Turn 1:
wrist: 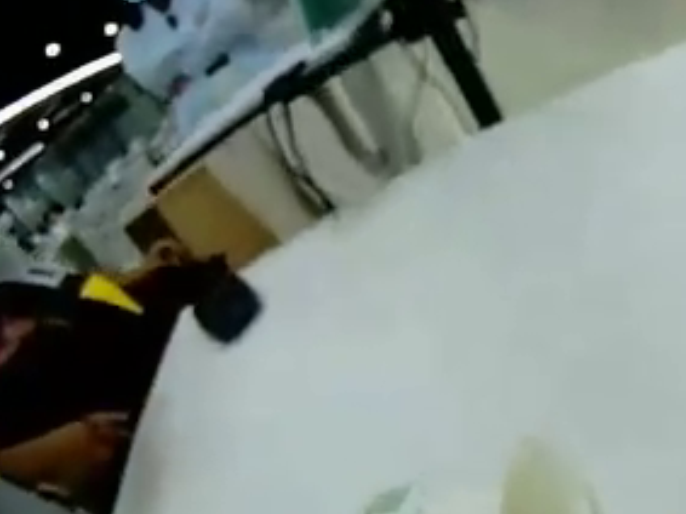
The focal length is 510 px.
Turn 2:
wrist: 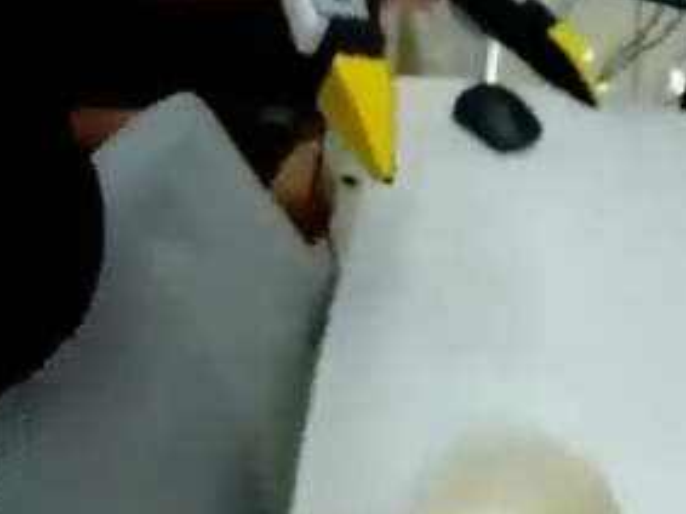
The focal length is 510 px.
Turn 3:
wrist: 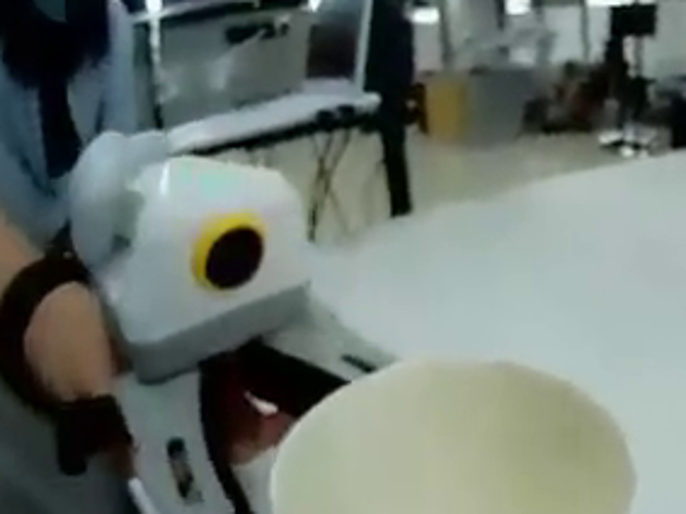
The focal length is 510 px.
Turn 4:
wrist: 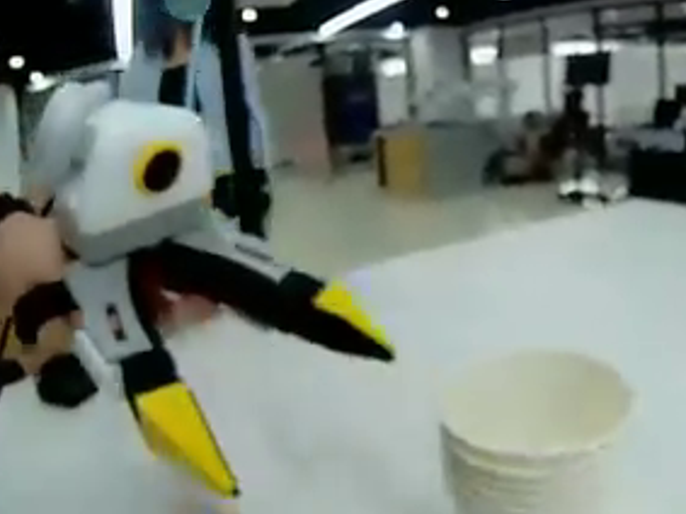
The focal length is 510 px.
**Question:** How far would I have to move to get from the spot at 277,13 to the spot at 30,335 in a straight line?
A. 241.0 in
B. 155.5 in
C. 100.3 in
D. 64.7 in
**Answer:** A

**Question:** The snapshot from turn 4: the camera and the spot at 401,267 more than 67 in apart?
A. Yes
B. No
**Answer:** B

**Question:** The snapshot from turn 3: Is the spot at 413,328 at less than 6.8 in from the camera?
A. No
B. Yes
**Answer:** A

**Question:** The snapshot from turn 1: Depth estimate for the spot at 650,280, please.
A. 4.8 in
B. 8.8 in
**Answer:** B

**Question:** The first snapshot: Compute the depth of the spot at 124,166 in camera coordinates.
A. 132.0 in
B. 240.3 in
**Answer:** B

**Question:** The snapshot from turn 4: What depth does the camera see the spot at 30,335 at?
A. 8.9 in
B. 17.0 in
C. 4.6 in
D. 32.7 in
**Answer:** A

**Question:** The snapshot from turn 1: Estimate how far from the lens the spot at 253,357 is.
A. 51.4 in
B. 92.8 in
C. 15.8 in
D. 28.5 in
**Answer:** C

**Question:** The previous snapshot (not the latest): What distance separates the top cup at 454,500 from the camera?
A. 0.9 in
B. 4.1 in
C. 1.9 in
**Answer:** B

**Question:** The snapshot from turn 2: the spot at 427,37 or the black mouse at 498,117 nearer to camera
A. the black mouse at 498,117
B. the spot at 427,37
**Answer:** A

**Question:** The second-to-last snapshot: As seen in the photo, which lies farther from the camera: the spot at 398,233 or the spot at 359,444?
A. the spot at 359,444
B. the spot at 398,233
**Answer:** B

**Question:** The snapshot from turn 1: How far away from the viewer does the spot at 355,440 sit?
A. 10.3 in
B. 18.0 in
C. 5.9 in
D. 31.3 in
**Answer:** A

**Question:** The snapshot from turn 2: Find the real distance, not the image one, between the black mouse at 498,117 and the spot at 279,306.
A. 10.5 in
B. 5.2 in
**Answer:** A

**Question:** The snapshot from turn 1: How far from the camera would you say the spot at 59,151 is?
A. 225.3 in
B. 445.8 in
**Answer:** A

